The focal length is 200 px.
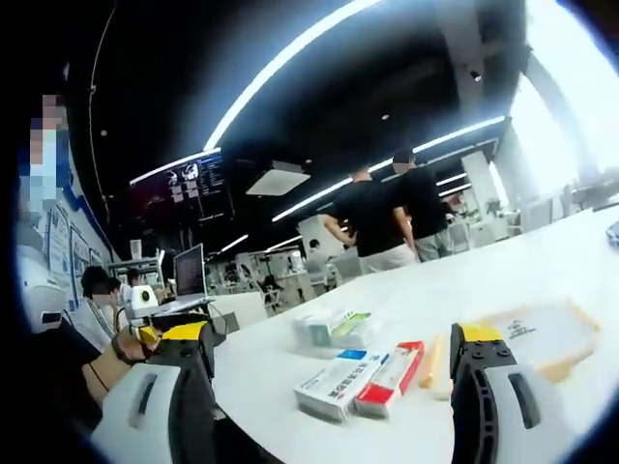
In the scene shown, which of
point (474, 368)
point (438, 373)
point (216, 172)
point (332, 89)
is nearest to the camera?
point (474, 368)

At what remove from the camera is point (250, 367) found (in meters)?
0.35

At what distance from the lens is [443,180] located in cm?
540.3

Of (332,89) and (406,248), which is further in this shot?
(332,89)

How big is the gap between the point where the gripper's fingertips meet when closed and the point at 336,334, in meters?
0.29

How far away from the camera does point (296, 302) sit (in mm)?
4332

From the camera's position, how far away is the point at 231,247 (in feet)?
16.89

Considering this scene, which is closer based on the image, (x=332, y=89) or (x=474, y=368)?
(x=474, y=368)

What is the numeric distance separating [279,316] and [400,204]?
133.6cm

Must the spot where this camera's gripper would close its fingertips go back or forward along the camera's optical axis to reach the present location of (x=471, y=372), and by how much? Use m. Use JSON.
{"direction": "back", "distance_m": 0.080}

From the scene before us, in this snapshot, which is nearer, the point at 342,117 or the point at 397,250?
the point at 397,250

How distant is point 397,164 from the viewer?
1.81 m

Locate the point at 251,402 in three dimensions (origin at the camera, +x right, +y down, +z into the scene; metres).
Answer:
(-0.122, 0.260, 0.222)

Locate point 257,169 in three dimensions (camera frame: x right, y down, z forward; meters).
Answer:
(-1.277, -1.170, 3.319)

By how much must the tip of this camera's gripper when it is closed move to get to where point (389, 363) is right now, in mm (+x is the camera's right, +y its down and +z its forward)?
(70, 122, 107)

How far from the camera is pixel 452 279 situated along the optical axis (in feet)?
1.99

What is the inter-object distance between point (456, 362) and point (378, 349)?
12.31 inches

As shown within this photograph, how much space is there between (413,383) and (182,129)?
2.86 metres

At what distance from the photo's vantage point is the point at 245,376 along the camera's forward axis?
311mm

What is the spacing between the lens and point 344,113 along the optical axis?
101.31 inches

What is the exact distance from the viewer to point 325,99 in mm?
2217

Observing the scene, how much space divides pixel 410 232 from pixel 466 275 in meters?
1.08

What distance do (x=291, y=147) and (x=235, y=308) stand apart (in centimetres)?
249.3

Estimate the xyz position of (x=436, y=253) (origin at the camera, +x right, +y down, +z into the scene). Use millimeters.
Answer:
(952, 160, 1652)

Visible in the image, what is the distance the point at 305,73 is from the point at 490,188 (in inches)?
237.04

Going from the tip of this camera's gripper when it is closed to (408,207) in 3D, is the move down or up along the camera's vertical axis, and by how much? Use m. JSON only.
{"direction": "up", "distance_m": 0.310}

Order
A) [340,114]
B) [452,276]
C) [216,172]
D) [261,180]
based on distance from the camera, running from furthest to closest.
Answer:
[261,180] → [340,114] → [216,172] → [452,276]
